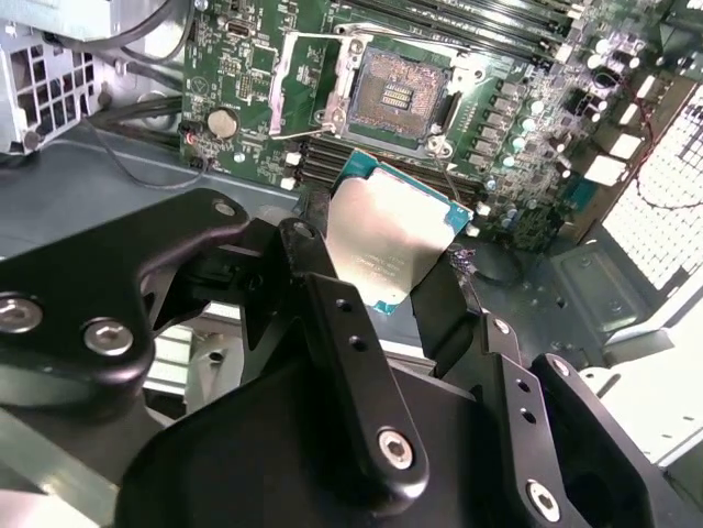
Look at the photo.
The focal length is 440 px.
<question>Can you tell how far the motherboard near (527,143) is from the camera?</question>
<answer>Roughly 31.3 cm.</answer>
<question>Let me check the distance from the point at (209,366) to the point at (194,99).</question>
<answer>Roughly 26.2 cm in a straight line.</answer>
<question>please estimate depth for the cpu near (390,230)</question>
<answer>I'd estimate 14.3 cm.</answer>
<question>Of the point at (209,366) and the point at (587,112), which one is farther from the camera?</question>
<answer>The point at (209,366), I'd say.</answer>
